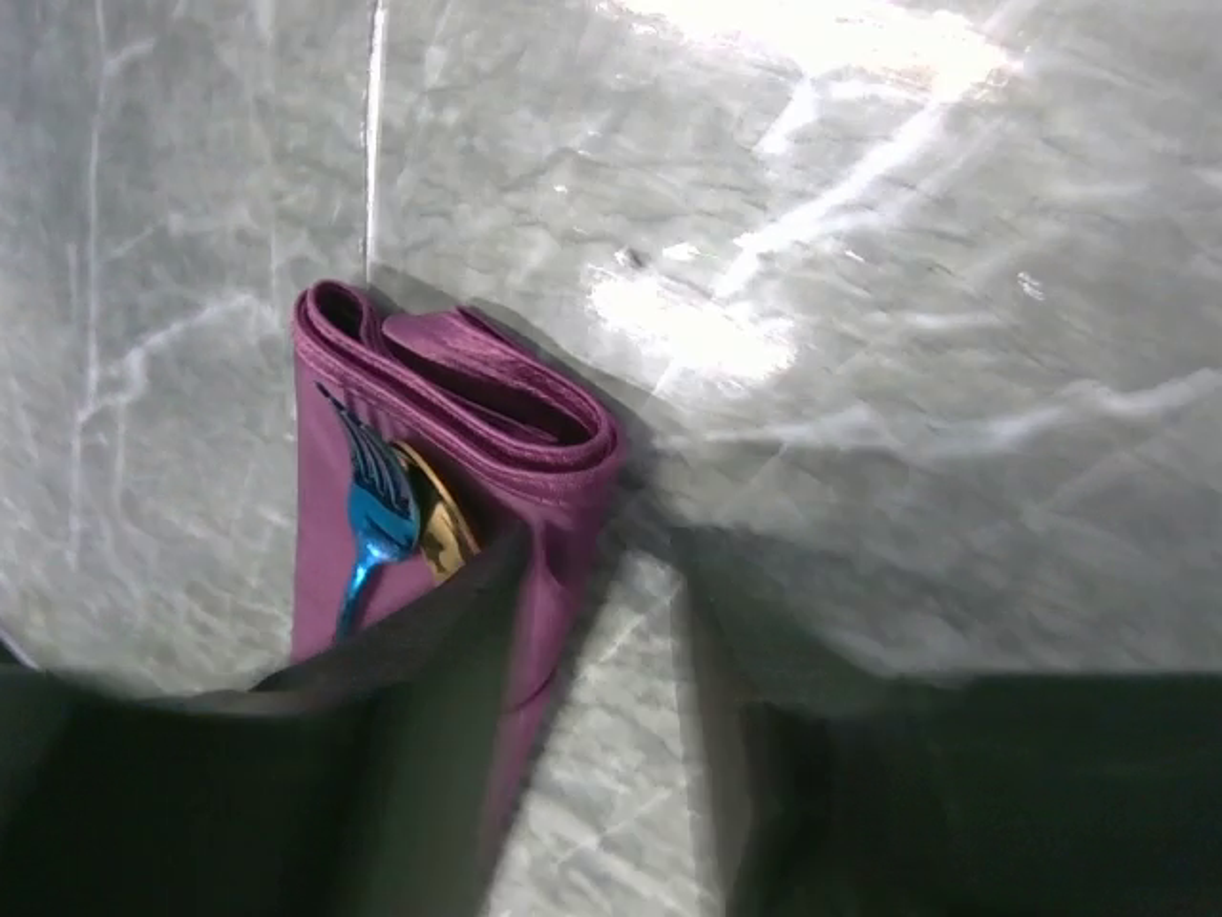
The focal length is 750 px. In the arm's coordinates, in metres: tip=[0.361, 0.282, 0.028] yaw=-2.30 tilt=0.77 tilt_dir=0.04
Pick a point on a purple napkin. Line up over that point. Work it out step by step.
Purple napkin: at (524, 444)
Going straight down, the gripper lands at: (601, 545)
Offset right in the image ≈ -0.012 m
Offset up in the image ≈ 0.021 m
Image right, in the arm's axes = (cos(yaw), sin(yaw)) = (cos(-2.30), sin(-2.30)) = (-0.666, -0.746)
Image up, in the arm's axes = (-sin(yaw), cos(yaw)) = (0.746, -0.666)
Move = offset right · image right + offset up · image up = -0.012 · (-0.666, -0.746) + 0.021 · (0.746, -0.666) = (0.024, -0.005) m
Goal = tip + move = (0.361, 0.282) + (0.024, -0.005) = (0.385, 0.277) m
Distance to move = √(0.024² + (-0.005)²) = 0.025 m
Lined up before moving (within 0.02 m)? 0.025 ≥ 0.02, so no
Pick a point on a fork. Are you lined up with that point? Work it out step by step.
Fork: at (384, 511)
Going straight down, the gripper lands at: (601, 545)
Offset right in the image ≈ -0.056 m
Offset up in the image ≈ -0.003 m
Image right, in the arm's axes = (cos(yaw), sin(yaw)) = (cos(-2.30), sin(-2.30)) = (-0.666, -0.746)
Image up, in the arm's axes = (-sin(yaw), cos(yaw)) = (0.746, -0.666)
Move = offset right · image right + offset up · image up = -0.056 · (-0.666, -0.746) + (-0.003) · (0.746, -0.666) = (0.035, 0.044) m
Goal = tip + move = (0.361, 0.282) + (0.035, 0.044) = (0.396, 0.326) m
Distance to move = √(0.035² + 0.044²) = 0.056 m
Lined up (within 0.02 m)? 0.056 ≥ 0.02, so no
